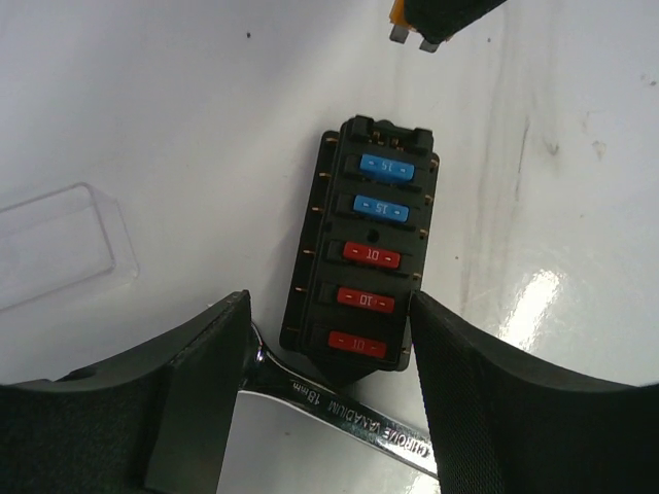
estimated depth of the spot at pixel 265,410 (centimeters) = 16.0
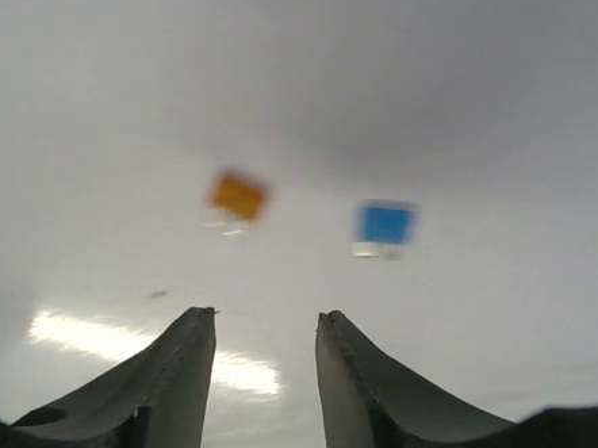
estimated depth of the spot at pixel 8,311 (centimeters) = 20.2
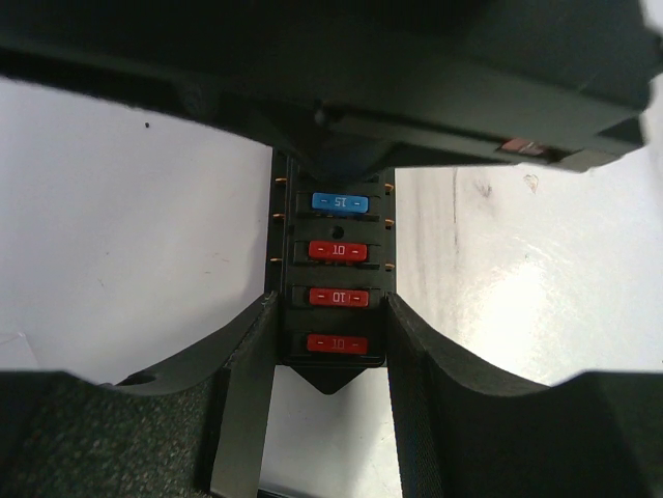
estimated depth of the spot at pixel 406,418 (centimeters) = 10.0
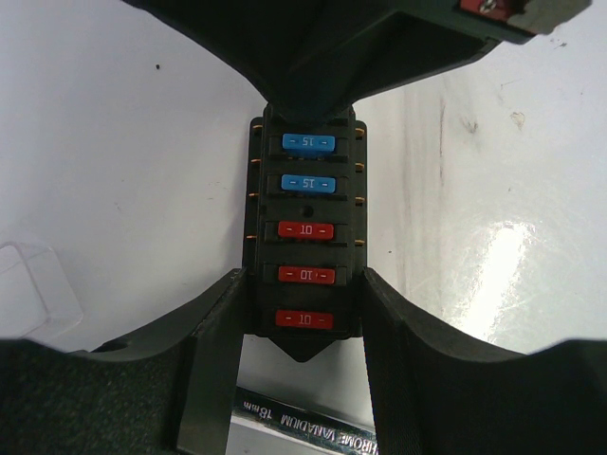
estimated depth of the spot at pixel 575,162 (centimeters) = 17.5
